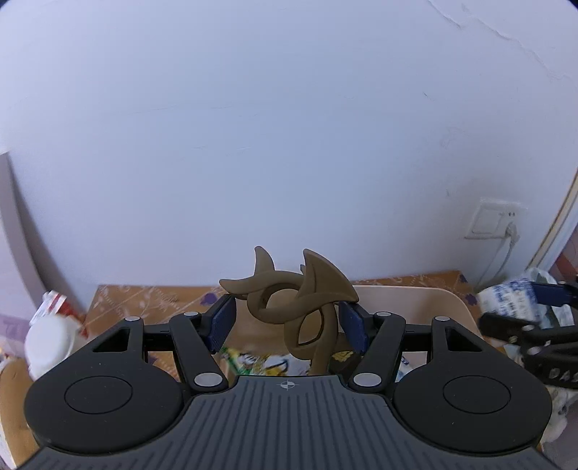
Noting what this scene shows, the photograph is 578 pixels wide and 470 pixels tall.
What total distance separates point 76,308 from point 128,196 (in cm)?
35.0

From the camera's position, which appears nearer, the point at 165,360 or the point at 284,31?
the point at 284,31

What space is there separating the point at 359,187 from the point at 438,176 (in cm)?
13.3

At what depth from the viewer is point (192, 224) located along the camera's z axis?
0.367m

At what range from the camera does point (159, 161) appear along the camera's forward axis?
11.76 inches

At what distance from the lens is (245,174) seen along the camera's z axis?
0.330m

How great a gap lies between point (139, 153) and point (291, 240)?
0.820 feet

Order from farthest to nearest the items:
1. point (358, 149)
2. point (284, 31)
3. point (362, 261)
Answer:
1. point (362, 261)
2. point (358, 149)
3. point (284, 31)

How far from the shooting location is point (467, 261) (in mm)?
501

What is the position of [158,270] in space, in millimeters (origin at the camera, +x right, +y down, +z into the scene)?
(-226, 45, 414)

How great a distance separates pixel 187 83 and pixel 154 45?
66 millimetres

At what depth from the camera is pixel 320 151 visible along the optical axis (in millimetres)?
322

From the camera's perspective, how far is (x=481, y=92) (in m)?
0.272

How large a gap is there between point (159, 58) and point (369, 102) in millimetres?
252

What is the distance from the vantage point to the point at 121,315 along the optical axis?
0.379 meters

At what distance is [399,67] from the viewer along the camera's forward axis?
255 millimetres

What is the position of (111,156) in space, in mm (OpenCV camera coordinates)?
(-236, -114, 278)

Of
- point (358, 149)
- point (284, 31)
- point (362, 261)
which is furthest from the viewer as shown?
point (362, 261)

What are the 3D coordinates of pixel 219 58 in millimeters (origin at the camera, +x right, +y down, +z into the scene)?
(-79, -200, 232)

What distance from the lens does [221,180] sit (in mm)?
330

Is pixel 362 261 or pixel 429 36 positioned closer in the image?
pixel 429 36

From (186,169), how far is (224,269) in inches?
7.11
